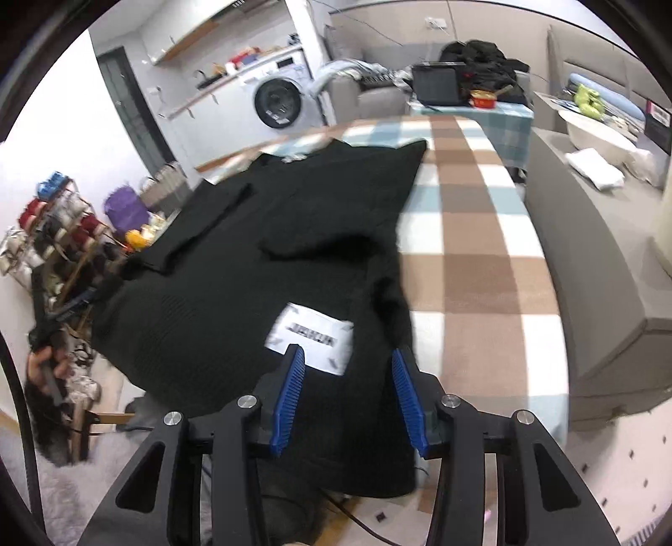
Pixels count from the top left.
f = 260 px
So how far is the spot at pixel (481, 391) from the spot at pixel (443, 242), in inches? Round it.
6

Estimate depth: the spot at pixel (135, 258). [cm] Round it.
33

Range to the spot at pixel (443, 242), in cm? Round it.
25

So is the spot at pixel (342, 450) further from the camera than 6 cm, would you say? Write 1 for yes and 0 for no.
1

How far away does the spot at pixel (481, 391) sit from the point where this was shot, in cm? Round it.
16

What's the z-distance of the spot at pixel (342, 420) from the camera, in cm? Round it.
14

